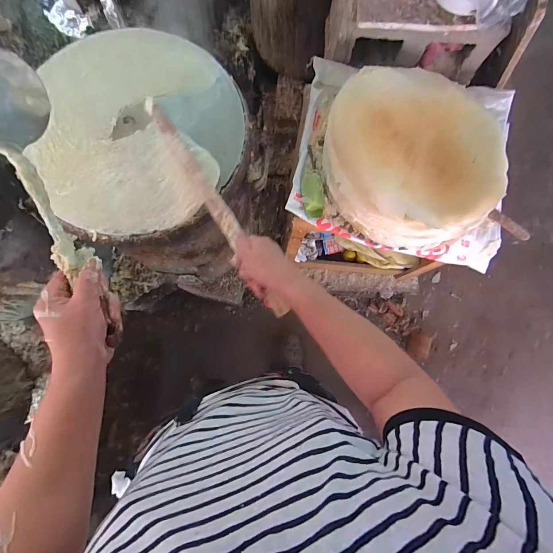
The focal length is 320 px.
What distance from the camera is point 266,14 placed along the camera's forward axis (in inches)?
37.80

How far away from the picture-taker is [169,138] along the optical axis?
51.8 centimetres

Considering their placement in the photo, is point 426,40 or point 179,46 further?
point 426,40

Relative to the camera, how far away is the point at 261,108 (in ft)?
4.335

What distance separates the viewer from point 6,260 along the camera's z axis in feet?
1.973

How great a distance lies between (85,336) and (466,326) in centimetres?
143.1

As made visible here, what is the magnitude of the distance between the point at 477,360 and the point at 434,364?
0.190 metres

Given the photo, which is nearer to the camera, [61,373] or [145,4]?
[61,373]

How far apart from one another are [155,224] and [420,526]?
48.2 centimetres

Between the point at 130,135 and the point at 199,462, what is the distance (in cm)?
49.3

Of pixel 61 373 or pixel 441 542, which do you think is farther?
pixel 61 373

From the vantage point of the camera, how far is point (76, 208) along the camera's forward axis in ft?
1.659

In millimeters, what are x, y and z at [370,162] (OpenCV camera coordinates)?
(182, -222, 621)

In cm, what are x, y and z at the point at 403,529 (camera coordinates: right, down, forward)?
(7.7, 15.4, 19.4)

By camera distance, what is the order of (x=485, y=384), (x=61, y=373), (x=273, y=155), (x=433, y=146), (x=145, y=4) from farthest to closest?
1. (x=485, y=384)
2. (x=273, y=155)
3. (x=145, y=4)
4. (x=433, y=146)
5. (x=61, y=373)

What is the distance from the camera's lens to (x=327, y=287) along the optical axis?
3.883ft

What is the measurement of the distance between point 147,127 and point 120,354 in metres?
1.071

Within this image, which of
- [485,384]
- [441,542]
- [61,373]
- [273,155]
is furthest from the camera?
[485,384]

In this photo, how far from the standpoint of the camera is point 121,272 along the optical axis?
0.982m

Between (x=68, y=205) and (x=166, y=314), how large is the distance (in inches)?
34.12

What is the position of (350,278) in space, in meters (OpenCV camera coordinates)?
(0.277, 0.006, 1.200)

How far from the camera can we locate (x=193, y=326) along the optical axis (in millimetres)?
1319

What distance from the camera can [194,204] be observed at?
1.691 feet
